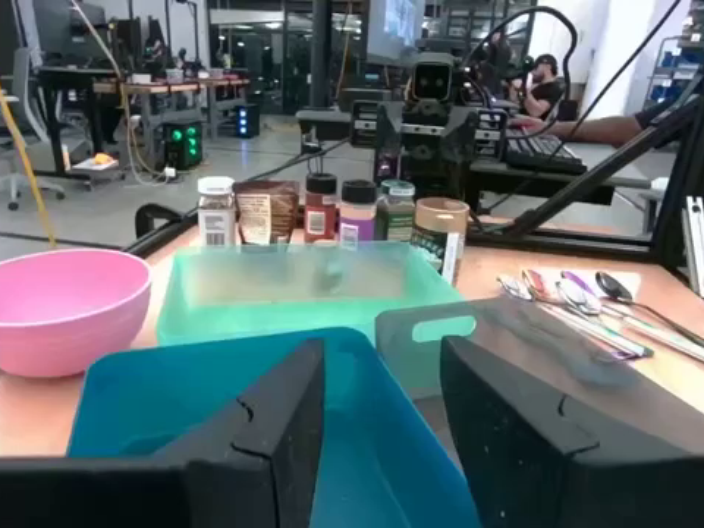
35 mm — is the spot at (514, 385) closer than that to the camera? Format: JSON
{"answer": false}
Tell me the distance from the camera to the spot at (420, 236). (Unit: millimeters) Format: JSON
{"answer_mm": 535}
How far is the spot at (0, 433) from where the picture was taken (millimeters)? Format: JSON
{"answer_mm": 319}
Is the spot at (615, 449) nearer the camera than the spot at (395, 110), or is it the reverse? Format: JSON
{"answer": "spot at (615, 449)"}
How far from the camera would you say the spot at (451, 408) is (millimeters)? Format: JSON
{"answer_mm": 96}
